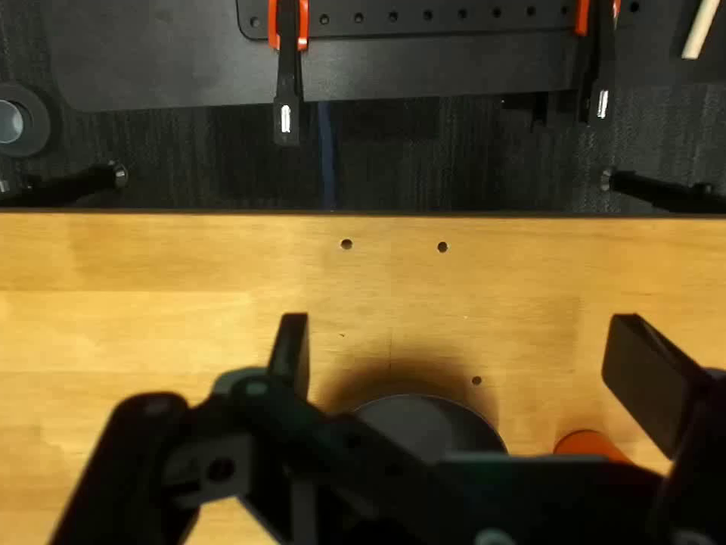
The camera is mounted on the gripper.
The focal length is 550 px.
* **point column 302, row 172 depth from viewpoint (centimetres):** 123
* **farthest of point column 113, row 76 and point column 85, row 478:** point column 113, row 76
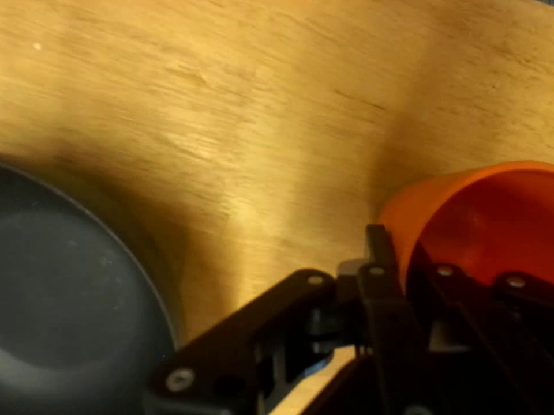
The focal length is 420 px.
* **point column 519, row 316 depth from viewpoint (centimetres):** 11
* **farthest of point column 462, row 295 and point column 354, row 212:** point column 354, row 212
